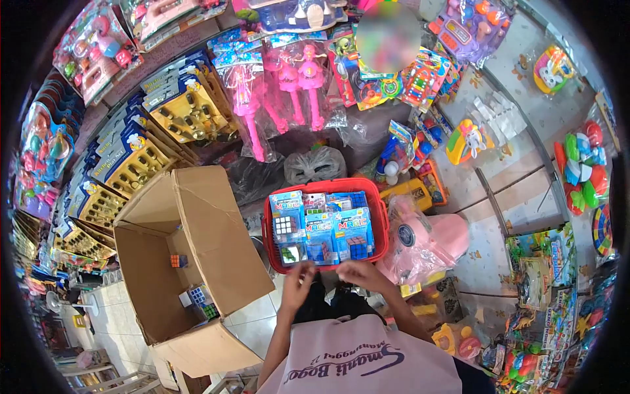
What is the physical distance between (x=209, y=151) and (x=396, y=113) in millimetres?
1031

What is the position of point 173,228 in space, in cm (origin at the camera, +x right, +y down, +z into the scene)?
(-62.7, 11.3, 70.8)

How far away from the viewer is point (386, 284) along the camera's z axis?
424 millimetres

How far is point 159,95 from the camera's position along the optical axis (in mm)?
388

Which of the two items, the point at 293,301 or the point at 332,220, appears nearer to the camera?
the point at 293,301

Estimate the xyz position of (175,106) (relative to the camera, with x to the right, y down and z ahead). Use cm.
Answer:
(-43.8, -29.5, 45.3)

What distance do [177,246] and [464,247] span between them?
4.673ft

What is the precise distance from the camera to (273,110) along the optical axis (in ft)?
2.256

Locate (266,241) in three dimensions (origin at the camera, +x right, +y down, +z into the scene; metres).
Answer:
(-0.168, 0.129, 0.647)

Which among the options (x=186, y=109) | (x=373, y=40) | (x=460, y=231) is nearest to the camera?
(x=373, y=40)

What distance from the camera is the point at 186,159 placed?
2.493 feet

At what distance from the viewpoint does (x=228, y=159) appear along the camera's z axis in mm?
1062

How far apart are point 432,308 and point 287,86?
4.486ft

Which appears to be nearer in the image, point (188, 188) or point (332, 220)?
point (188, 188)

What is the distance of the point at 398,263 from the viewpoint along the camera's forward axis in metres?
0.764

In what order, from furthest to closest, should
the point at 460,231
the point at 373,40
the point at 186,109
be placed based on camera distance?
the point at 460,231, the point at 186,109, the point at 373,40

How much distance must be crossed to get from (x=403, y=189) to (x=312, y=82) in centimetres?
81.0

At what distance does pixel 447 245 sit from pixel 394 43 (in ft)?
2.917

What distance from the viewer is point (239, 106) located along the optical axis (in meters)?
0.507

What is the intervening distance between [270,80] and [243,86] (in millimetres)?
148

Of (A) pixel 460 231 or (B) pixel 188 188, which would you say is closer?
(B) pixel 188 188

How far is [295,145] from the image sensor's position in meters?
1.399

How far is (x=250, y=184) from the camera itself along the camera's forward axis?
1.061 meters
